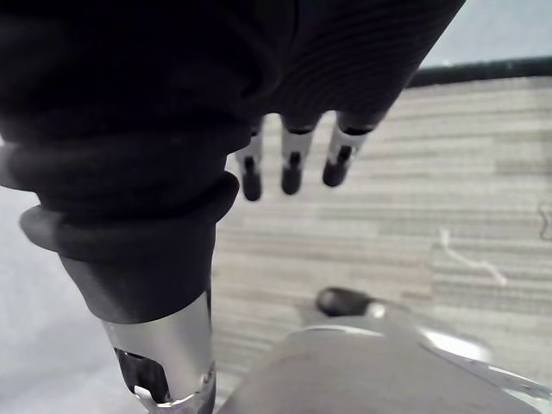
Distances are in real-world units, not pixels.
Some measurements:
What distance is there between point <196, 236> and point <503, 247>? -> ~610 mm.
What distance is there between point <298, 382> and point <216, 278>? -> ~548 mm.
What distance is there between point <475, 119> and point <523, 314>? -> ~397 mm.
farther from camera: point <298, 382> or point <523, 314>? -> Point <523, 314>.
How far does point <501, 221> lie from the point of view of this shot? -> ~487 mm.
